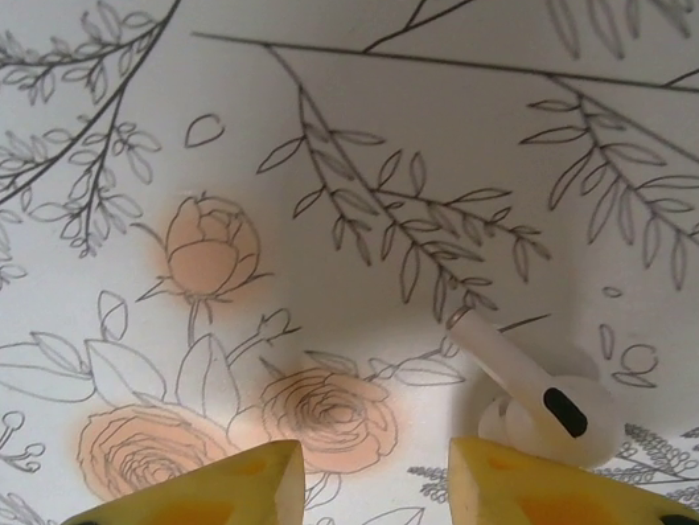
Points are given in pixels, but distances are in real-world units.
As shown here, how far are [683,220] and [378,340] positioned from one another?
1.99 inches

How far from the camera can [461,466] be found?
82 mm

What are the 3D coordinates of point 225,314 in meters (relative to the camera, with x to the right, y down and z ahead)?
(-0.022, 0.009, 0.092)

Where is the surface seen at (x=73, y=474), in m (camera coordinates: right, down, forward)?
(-0.062, 0.047, 0.117)

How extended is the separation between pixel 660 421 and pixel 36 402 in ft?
0.398

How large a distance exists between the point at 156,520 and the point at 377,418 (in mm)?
42

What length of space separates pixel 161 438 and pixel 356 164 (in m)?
0.071

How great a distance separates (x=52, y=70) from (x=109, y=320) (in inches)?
1.71

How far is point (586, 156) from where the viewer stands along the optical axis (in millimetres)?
71

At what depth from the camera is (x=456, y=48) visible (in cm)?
6.8

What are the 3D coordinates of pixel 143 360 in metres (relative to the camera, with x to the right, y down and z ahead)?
(-0.039, 0.019, 0.099)

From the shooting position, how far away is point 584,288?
0.079 metres

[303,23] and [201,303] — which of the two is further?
[201,303]

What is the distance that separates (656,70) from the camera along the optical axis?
0.065 m

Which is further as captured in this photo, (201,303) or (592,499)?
(201,303)

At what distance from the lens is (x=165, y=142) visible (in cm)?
8.0

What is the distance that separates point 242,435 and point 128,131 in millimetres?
61

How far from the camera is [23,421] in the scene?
0.112m

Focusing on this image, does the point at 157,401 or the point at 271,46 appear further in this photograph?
the point at 157,401

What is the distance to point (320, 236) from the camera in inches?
3.26

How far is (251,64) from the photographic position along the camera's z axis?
0.240ft
